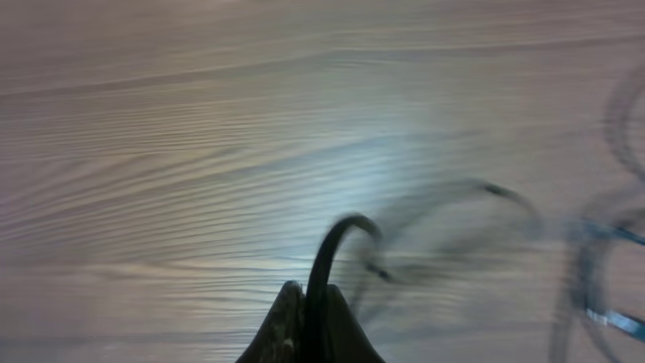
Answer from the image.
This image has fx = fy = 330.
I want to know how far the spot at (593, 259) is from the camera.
Roughly 30.7 cm from the viewpoint.
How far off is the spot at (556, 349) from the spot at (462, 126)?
About 22.8 cm apart.
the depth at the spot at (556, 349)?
Estimated at 30.1 cm.
